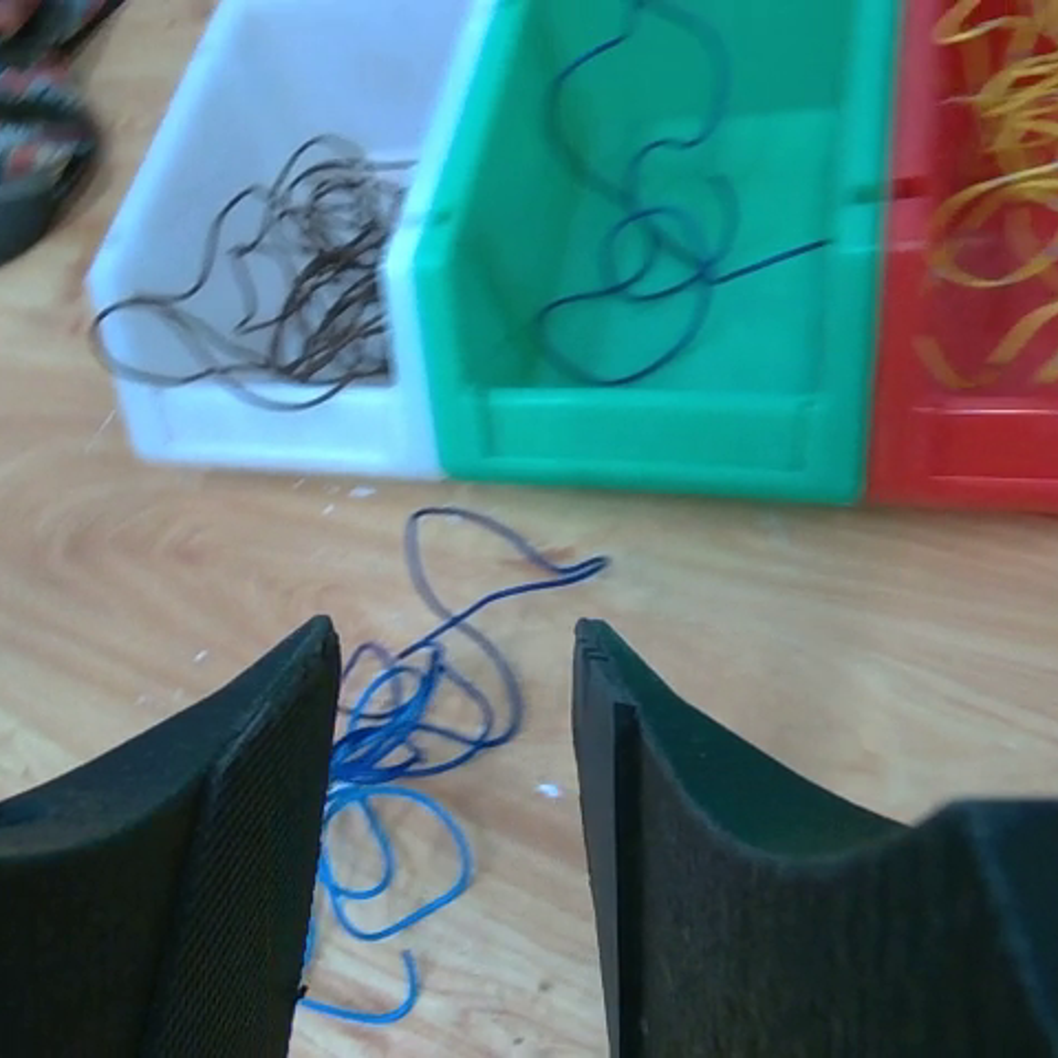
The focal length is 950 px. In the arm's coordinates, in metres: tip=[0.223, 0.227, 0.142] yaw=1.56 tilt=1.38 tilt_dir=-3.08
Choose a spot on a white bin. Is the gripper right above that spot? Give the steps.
White bin: at (344, 67)
Going straight down, the gripper lands at: (627, 816)
Error right in the picture: about -0.083 m
Error up in the picture: about 0.277 m
Picture right, in the arm's axes = (cos(yaw), sin(yaw)) = (cos(1.56), sin(1.56)) = (0.011, 1.000)
Picture up, in the arm's axes = (-sin(yaw), cos(yaw)) = (-1.000, 0.011)
Move = error right * picture right + error up * picture up = -0.083 * (0.011, 1.000) + 0.277 * (-1.000, 0.011) = (-0.278, -0.080) m
Goal = tip + move = (0.223, 0.227) + (-0.278, -0.080) = (-0.055, 0.147) m
Distance to move = sqrt((-0.278)^2 + (-0.080)^2) = 0.289 m
Lined up (within 0.02 m)? 0.289 >= 0.02, so no
